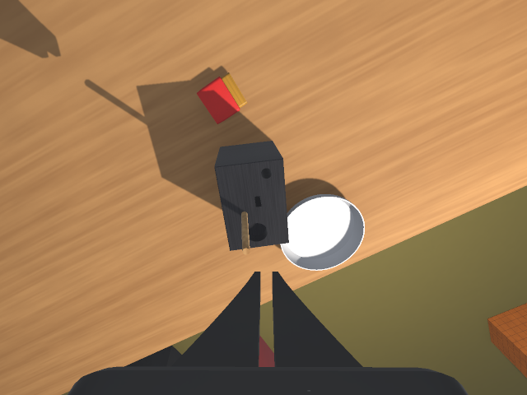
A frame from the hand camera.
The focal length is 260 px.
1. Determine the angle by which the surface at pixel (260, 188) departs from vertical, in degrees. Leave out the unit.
90
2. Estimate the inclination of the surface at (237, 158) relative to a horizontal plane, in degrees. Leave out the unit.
90
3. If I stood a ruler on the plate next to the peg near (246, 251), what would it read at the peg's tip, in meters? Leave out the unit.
0.049
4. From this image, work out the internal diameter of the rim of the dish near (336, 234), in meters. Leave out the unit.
0.089
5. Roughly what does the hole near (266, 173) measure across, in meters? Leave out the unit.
0.008
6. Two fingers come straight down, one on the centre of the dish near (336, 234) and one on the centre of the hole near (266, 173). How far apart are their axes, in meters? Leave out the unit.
0.109
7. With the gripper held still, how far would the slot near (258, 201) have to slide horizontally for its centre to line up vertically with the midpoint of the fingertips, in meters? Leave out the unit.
0.012
